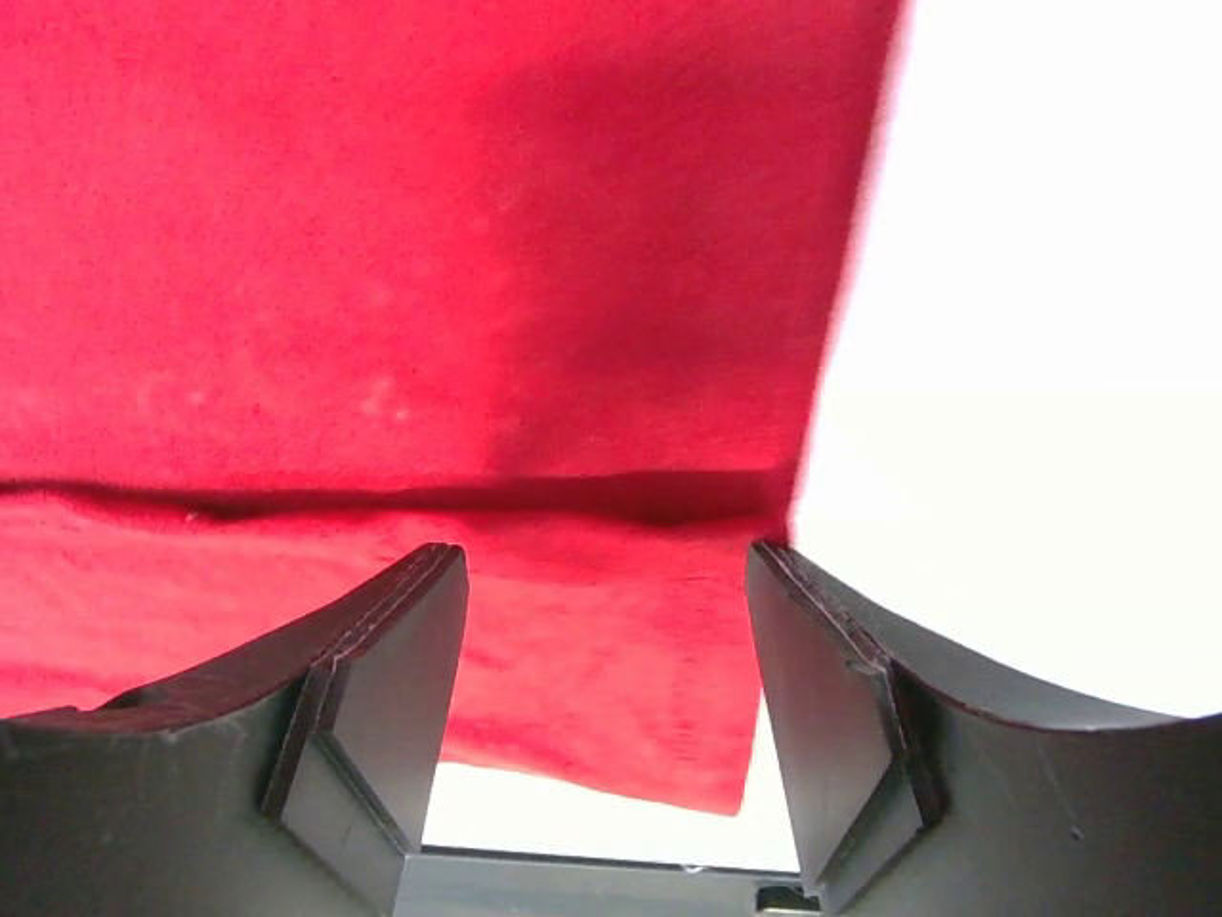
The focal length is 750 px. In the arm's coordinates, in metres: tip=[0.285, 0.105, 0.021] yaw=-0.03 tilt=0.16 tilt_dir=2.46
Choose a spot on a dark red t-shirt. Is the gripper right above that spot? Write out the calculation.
Dark red t-shirt: at (382, 249)
Where the gripper would land: (604, 486)
Offset right in the image: about -0.039 m
Offset up in the image: about 0.054 m
Image right, in the arm's axes = (cos(yaw), sin(yaw)) = (cos(-0.03), sin(-0.03)) = (1.000, -0.030)
Image up, in the arm's axes = (-sin(yaw), cos(yaw)) = (0.030, 1.000)
Move = offset right * image right + offset up * image up = -0.039 * (1.000, -0.030) + 0.054 * (0.030, 1.000) = (-0.037, 0.055) m
Target = tip + move = (0.285, 0.105) + (-0.037, 0.055) = (0.248, 0.160) m
Distance to move = sqrt((-0.037)^2 + 0.055^2) = 0.066 m
Lined up (within 0.02 m)? 0.066 >= 0.02, so no
